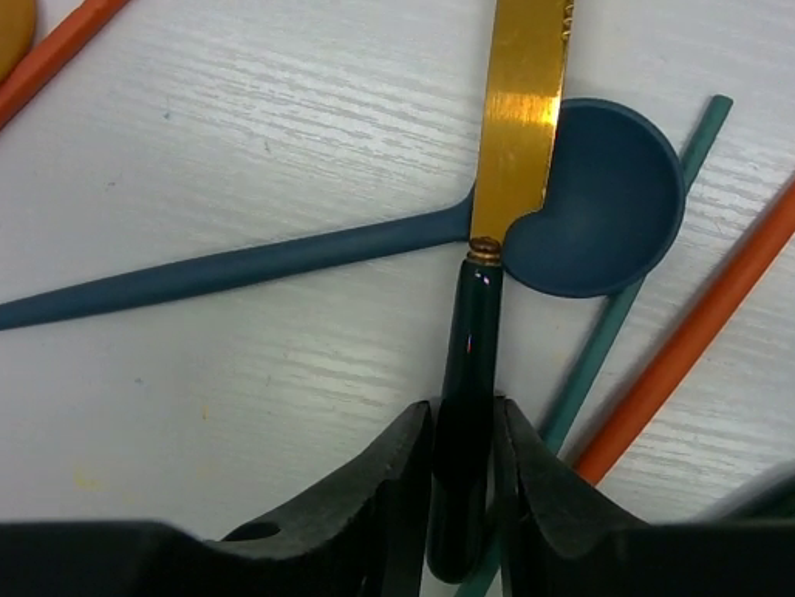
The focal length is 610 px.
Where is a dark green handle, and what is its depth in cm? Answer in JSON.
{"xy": [469, 331], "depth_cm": 13.7}
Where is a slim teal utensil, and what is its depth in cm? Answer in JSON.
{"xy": [630, 293], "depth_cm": 14.2}
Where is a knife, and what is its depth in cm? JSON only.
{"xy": [520, 99], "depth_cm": 12.4}
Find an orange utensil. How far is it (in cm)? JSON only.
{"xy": [789, 221], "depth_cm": 13.7}
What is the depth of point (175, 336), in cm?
14.8
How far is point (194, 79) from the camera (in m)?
0.135
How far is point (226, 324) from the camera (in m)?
0.147
